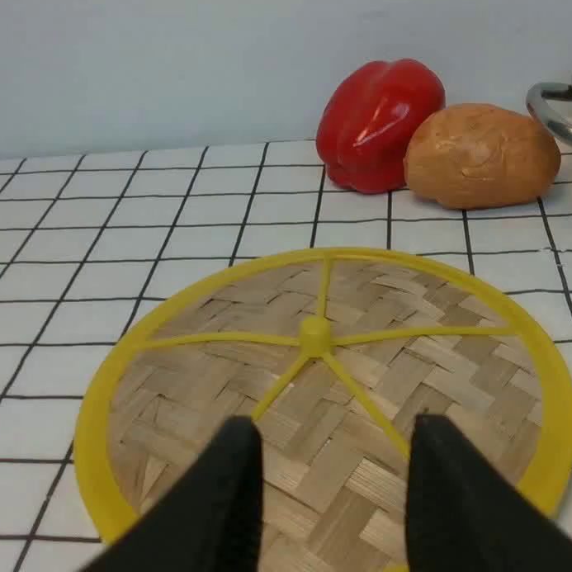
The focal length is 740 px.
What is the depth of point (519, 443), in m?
0.291
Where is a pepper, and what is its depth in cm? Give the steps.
Location: (388, 96)
Endpoints: (343, 188), (409, 58)
Size in the image = sqrt((409 - 343)**2 + (188 - 58)**2) = 146 px
Real size ~ 9.2 cm
Distance = focal length * real size / size in the image = 740 * 9.2 / 146 = 46.6 cm
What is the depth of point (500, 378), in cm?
32.2
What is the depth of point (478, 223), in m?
0.453
